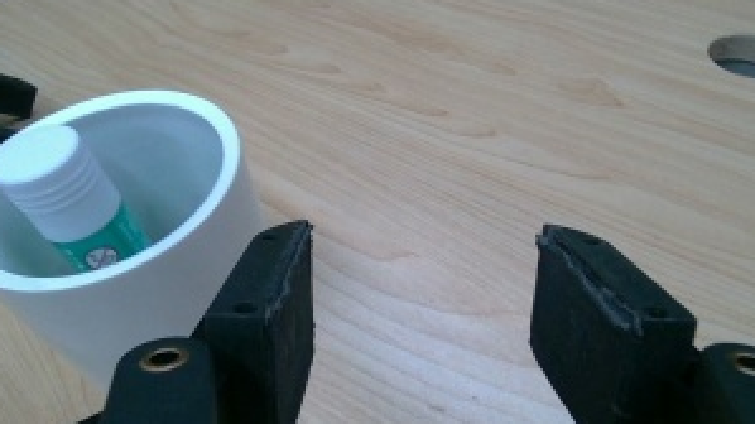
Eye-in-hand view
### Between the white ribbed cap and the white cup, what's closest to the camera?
the white ribbed cap

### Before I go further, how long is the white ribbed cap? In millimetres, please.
about 34 millimeters

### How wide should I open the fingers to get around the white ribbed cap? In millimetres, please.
about 24 millimeters

